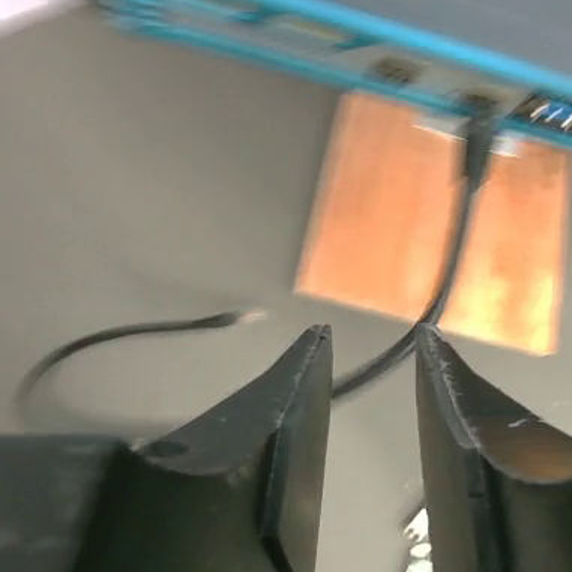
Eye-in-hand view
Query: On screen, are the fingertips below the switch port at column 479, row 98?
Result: Yes.
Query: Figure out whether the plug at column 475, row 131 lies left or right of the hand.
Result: From what I can see, right.
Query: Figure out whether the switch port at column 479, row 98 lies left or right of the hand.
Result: From what I can see, right.
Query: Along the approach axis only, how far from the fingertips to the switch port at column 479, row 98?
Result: 109 millimetres from the fingertips.
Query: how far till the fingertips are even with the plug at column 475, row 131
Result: About 95 millimetres.
